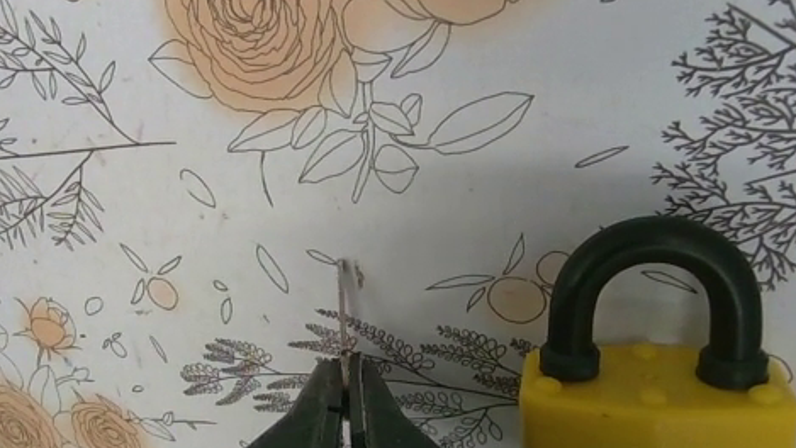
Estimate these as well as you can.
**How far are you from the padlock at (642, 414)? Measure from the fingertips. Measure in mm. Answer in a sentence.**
The padlock is located 63 mm from the end effector's fingertips.

